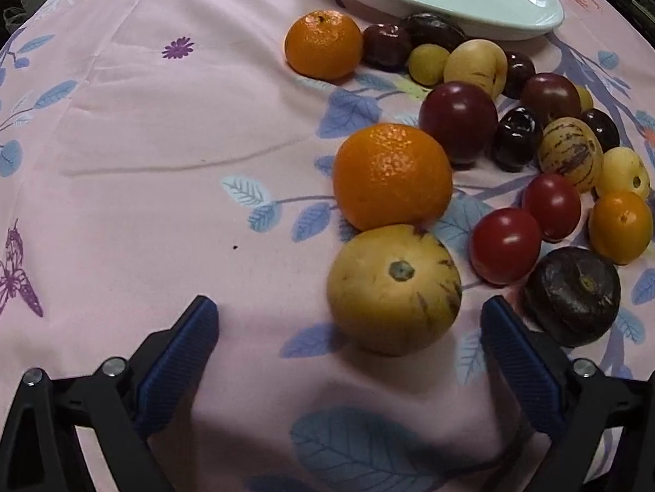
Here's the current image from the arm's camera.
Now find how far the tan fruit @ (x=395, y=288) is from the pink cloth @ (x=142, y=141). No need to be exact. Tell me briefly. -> Roughly 15 cm.
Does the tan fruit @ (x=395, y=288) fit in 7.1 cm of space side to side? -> yes
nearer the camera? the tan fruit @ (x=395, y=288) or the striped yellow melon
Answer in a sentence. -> It's the tan fruit.
